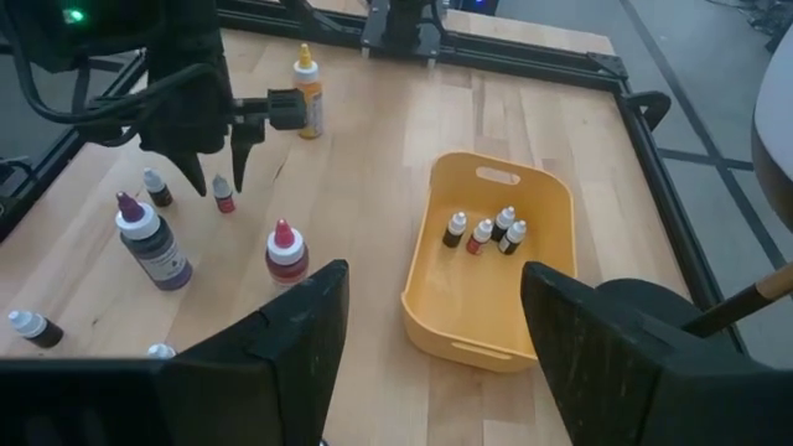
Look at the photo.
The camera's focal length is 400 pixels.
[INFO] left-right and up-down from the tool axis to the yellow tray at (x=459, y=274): right 0.06 meters, then down 0.15 meters
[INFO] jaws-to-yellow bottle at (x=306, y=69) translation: left 0.11 meters, then up 0.06 meters, then forward 0.39 meters
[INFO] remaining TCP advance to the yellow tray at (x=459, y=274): 0.28 meters
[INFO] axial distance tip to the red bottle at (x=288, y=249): 0.18 meters
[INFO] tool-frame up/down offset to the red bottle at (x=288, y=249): down 0.07 meters
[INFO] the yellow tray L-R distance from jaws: right 0.06 meters
